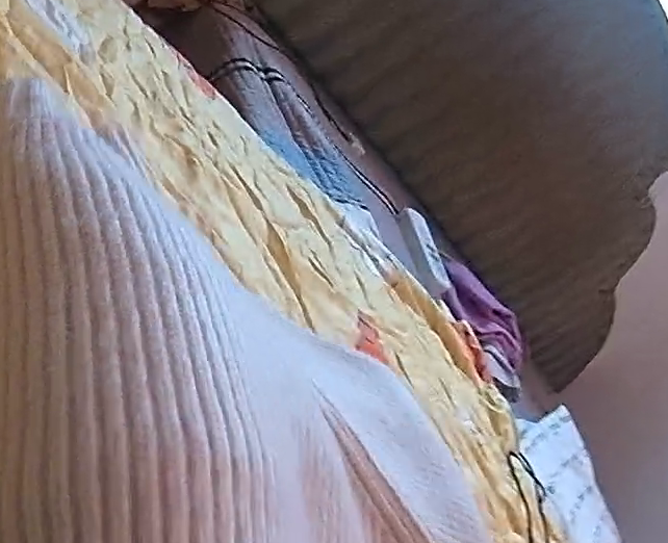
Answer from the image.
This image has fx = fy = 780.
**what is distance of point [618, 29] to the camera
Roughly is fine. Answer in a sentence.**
From the viewpoint of this photo, point [618, 29] is 161 cm away.

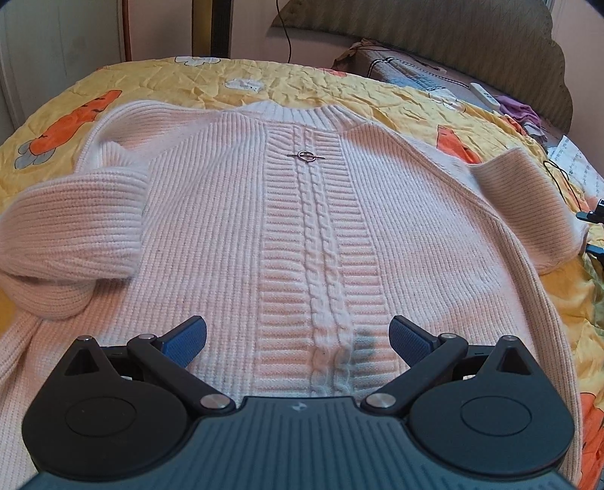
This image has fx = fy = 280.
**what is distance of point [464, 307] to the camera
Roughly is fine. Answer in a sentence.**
From the viewpoint of this photo, point [464, 307] is 18 cm away.

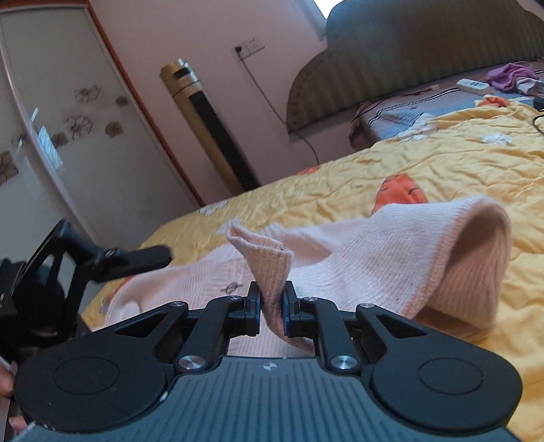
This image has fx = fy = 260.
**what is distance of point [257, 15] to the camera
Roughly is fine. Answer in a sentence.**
From the viewpoint of this photo, point [257, 15] is 100 cm away.

